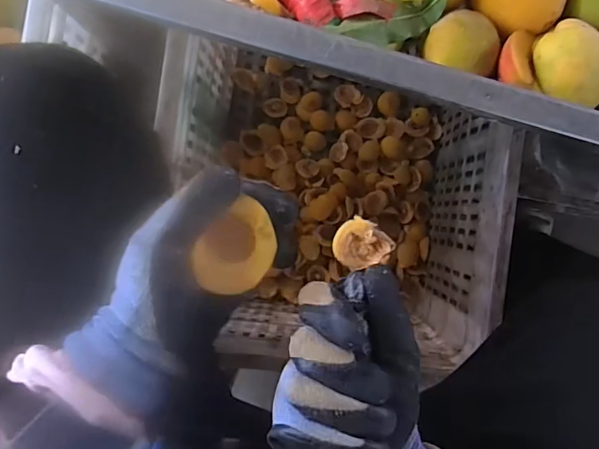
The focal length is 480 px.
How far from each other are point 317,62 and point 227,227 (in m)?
0.116

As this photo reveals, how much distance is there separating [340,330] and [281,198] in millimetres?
88

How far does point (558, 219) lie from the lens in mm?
783

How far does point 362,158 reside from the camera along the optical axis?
0.736m

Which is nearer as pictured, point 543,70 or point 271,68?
point 543,70

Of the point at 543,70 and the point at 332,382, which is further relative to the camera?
the point at 543,70

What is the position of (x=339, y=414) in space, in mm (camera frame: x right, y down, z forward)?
(22, 100, 255)

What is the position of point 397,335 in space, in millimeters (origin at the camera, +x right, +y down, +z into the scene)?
(60, 67, 287)

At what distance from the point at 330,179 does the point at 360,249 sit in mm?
435

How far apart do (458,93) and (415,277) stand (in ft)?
1.363

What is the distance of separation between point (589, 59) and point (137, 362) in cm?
33.2

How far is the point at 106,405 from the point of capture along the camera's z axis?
0.266 metres

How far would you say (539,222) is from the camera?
28.93 inches

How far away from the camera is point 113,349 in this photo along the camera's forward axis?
0.272 meters

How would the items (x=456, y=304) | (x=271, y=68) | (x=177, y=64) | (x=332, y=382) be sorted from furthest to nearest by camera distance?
1. (x=271, y=68)
2. (x=456, y=304)
3. (x=177, y=64)
4. (x=332, y=382)

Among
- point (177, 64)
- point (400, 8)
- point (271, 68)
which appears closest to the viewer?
point (400, 8)

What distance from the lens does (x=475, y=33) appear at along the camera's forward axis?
317 mm

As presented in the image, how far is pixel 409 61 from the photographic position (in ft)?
0.967

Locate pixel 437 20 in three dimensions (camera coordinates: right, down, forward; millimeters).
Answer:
(99, -144, 332)

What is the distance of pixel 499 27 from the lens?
1.067 feet

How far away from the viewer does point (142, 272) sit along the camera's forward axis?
266mm

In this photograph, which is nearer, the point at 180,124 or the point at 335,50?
the point at 335,50
